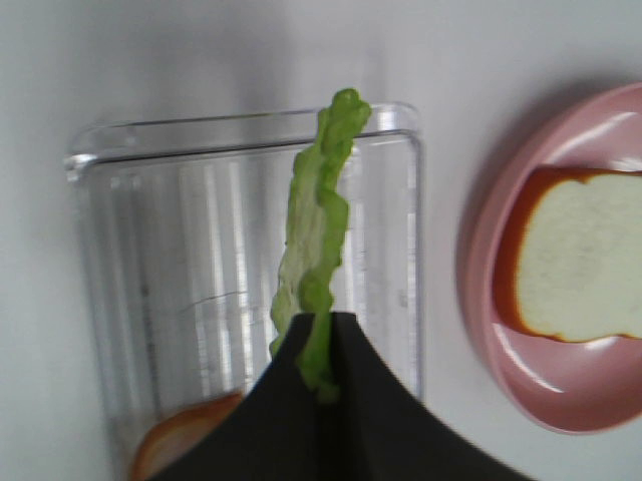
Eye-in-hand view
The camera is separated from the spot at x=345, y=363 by 92mm.
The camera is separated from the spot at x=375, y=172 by 254mm.
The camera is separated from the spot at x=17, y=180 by 203mm.
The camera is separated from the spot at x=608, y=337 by 326mm.
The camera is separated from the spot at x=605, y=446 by 357mm.
